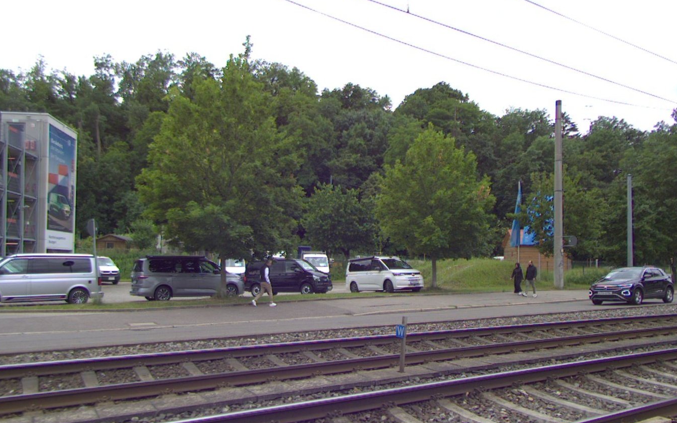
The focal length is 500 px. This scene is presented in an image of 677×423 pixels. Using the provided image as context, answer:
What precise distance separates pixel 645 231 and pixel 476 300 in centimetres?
2303

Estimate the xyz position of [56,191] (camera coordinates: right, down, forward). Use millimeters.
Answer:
(-20627, -1381, 35547)

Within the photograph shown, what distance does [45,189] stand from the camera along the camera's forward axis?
33.9 metres

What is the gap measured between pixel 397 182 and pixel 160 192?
13.2 metres

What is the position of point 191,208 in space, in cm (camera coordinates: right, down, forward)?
(-493, -9, 1642)

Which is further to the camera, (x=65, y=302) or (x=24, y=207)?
(x=24, y=207)

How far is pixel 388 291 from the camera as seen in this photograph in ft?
77.2

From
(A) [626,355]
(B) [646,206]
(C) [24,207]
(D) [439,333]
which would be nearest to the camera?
(A) [626,355]

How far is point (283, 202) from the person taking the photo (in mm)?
19848

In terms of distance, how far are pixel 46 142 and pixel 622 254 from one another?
41880mm

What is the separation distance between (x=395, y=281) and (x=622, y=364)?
56.7 feet

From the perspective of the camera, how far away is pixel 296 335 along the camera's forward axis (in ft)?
28.5

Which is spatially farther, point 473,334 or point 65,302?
point 65,302

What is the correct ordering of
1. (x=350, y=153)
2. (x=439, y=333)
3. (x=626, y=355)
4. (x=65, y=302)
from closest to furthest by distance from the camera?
(x=626, y=355) < (x=439, y=333) < (x=65, y=302) < (x=350, y=153)

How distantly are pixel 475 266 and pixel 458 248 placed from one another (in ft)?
29.8

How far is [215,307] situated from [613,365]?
12.7 meters

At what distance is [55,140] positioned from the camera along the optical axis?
35.7 meters

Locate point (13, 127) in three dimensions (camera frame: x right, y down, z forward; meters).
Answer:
(-20.54, -5.13, 30.88)

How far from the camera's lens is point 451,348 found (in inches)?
309

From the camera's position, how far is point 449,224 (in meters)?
28.6

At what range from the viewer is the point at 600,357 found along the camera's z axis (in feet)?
23.1

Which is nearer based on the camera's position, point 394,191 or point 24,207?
point 394,191

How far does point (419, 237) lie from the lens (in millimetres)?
24896
